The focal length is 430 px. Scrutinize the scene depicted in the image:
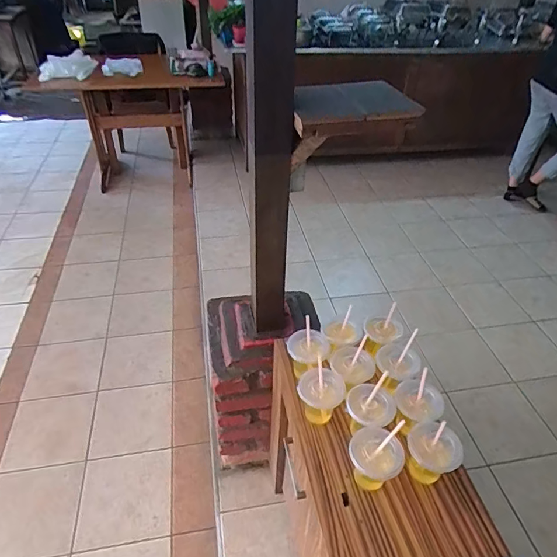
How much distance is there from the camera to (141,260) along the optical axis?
2.369m

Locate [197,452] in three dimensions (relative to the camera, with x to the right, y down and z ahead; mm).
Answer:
(-290, 622, 1551)

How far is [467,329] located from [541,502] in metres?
0.732

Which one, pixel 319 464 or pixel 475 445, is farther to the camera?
pixel 475 445

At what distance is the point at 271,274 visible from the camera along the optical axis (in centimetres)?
112.1

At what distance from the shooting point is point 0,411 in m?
1.632

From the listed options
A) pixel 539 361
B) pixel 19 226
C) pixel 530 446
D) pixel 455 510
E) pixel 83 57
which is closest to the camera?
pixel 455 510

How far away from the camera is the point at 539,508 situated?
131.4 cm

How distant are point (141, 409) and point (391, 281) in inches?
50.39

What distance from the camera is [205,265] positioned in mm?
2242

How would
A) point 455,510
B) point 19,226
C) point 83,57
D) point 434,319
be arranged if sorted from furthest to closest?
point 19,226, point 83,57, point 434,319, point 455,510

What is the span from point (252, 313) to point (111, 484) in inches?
31.80

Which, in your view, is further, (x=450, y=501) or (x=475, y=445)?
(x=475, y=445)

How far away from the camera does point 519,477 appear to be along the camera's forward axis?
1402mm

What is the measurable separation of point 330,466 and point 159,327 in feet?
4.362

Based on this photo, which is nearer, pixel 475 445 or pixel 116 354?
pixel 475 445

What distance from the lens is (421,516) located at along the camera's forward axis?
2.516 feet

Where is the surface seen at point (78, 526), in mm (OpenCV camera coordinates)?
(-623, 773, 1350)

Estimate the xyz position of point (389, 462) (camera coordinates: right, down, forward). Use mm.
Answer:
(187, 310, 729)

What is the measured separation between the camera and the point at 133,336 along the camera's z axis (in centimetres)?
193.9

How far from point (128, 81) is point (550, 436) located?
8.413ft

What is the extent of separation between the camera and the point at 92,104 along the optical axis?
2483 millimetres

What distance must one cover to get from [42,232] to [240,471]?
1.835 metres
